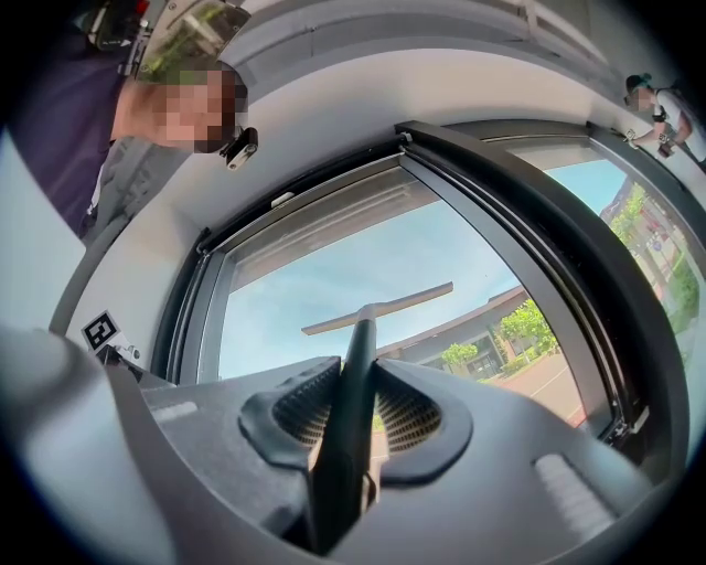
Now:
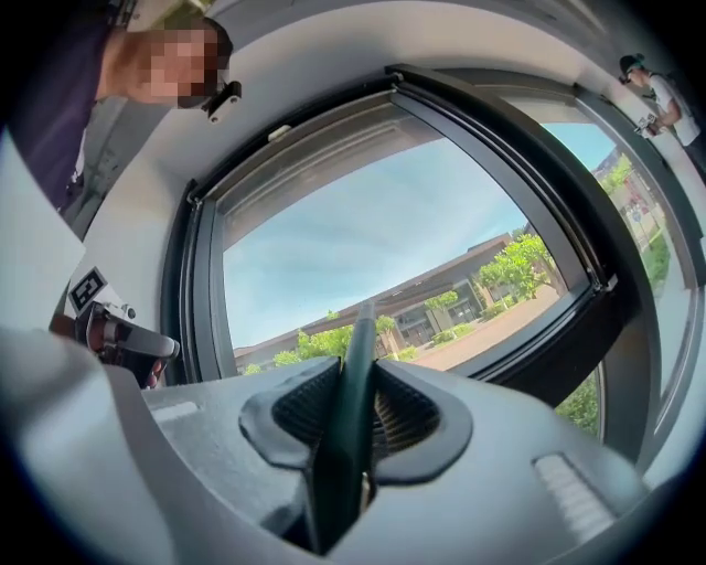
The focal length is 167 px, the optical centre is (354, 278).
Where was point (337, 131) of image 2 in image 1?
[345, 196]
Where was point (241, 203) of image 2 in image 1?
[249, 257]
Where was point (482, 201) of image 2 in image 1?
[496, 296]
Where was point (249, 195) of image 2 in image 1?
[257, 252]
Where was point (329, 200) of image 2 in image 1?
[325, 274]
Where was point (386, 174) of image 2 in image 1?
[387, 252]
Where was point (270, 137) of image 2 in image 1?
[274, 203]
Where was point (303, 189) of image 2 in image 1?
[305, 256]
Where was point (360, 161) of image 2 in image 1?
[363, 233]
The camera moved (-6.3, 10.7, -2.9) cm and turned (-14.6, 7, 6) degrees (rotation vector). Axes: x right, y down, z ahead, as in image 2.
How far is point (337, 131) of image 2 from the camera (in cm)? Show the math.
In image 1: (345, 196)
Lens distortion: too large to triangulate
Estimated depth: about 44.7 cm
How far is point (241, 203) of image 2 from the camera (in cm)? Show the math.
In image 1: (249, 257)
Lens distortion: too large to triangulate
Estimated depth: about 52.0 cm
